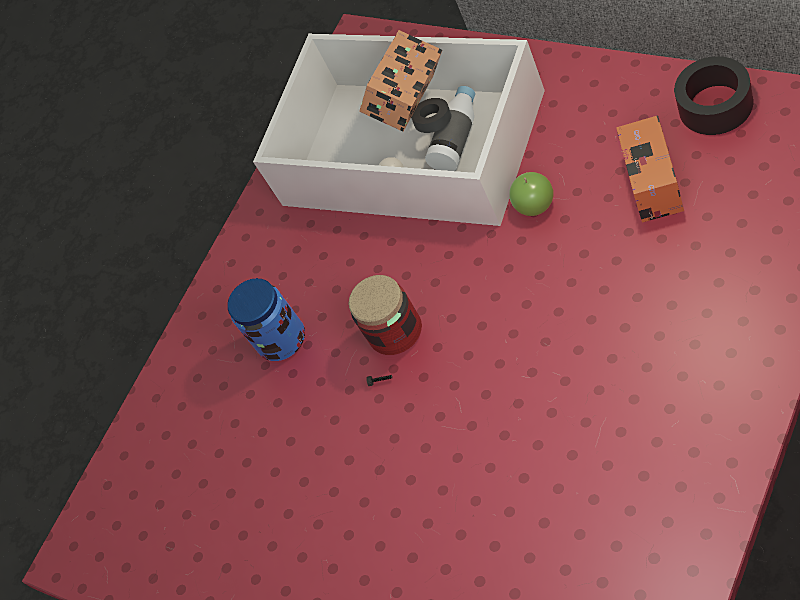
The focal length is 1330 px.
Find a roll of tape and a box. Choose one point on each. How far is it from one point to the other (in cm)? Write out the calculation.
Roll of tape: at (711, 77), depth: about 199.3 cm
Box: at (650, 169), depth: about 187.7 cm
Gap in the image plane: about 18.8 cm
Depth gap = 199.3 - 187.7 = 11.6 cm
Total distance = sqrt(gap in the image plane^2 + depth gap^2) = sqrt(18.8^2 + 11.6^2) = 22.1 cm
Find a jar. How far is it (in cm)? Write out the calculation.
Position in the image: (266, 319)
Opposite edges: (239, 284), (292, 354)
Apparent span = sqrt((292 - 239)^2 + (354 - 284)^2) = 88 px
True span: about 13.4 cm
Distance from the camera = focal length * true span / apparent span = 1330 * 13.4 / 88 = 202.5 cm
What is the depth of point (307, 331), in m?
2.012
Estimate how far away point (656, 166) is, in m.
1.876
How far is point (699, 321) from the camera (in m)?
1.811
